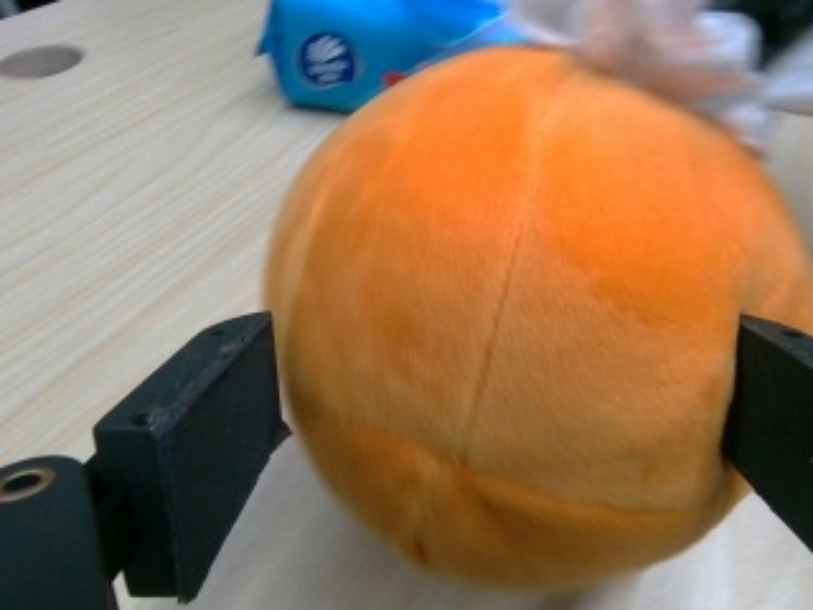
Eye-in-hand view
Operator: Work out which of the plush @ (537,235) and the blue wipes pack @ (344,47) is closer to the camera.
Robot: the plush
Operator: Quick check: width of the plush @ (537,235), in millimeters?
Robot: 78 millimeters
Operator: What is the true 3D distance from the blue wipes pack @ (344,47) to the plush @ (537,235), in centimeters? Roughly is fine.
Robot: 24 centimeters
